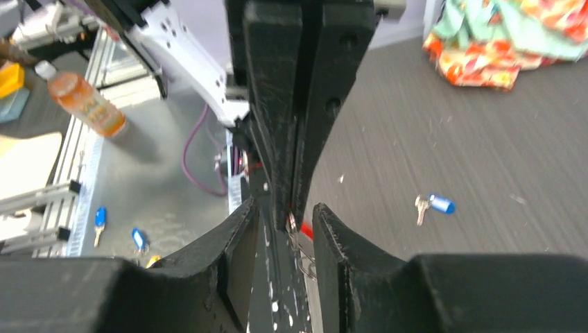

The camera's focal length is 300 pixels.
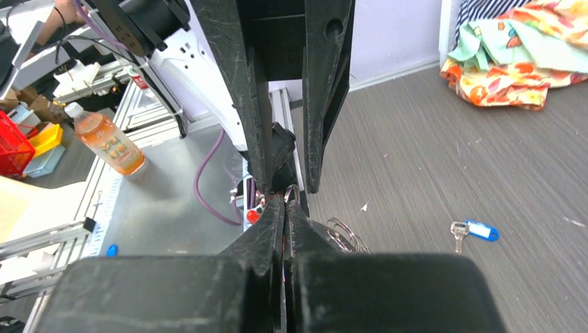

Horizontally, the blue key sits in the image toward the right.
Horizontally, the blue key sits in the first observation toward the right.
